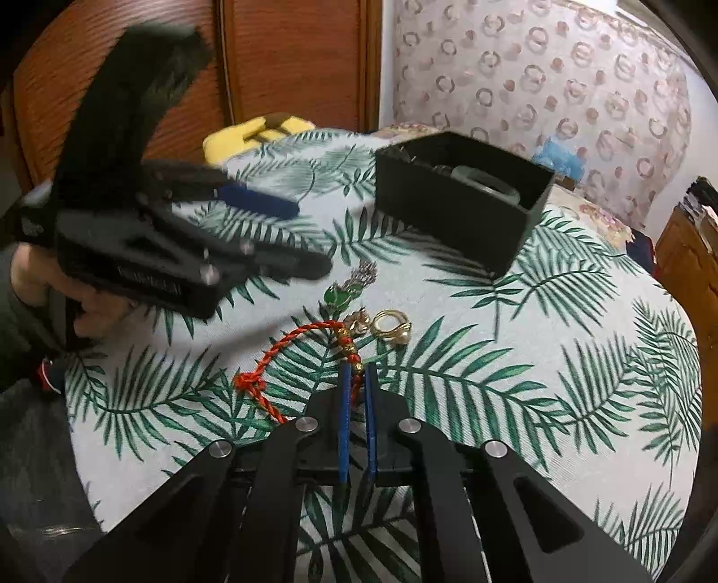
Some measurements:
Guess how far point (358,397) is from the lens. Approximately 0.124m.
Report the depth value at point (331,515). Estimated at 0.093m.
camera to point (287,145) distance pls Around 0.376m.
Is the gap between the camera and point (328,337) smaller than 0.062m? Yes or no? No.
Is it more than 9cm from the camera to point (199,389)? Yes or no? Yes.
